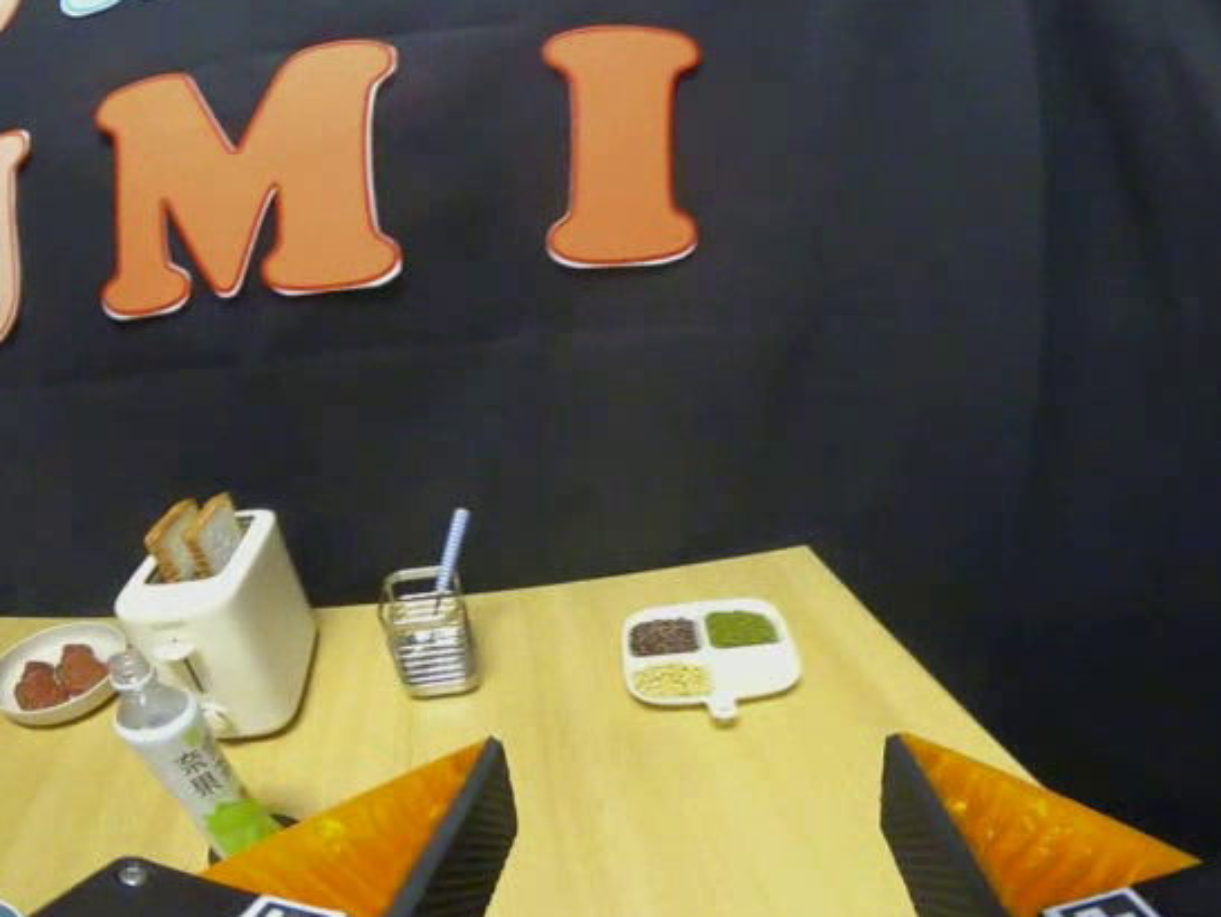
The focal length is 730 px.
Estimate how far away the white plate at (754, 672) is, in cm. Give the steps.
Actual size ≈ 14.8 cm
Opposite edges: (625, 671), (793, 651)
Size in pixels = sqrt((793 - 625)^2 + (671 - 651)^2) = 169 px
Distance = focal length * actual size / size in pixels = 730 * 14.8 / 169 = 63.9 cm
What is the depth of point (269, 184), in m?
0.62
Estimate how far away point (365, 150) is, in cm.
63.7
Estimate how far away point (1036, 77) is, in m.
0.77
